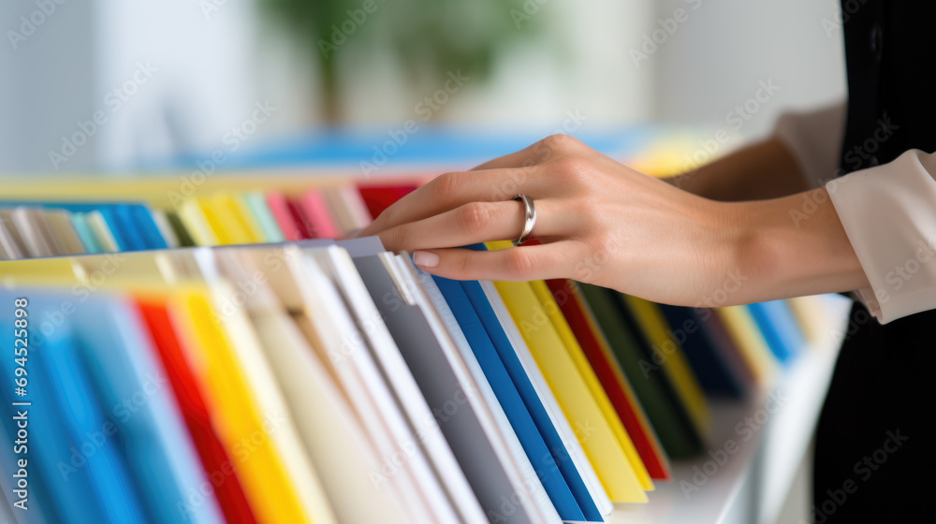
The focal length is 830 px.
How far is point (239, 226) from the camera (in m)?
0.412
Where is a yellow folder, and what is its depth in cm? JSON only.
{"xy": [572, 393], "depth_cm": 35.1}
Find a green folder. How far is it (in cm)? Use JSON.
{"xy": [644, 373], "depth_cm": 41.3}
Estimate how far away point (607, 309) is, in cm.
41.7
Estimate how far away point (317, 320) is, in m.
0.270
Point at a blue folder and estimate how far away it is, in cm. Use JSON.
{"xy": [779, 328], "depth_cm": 57.6}
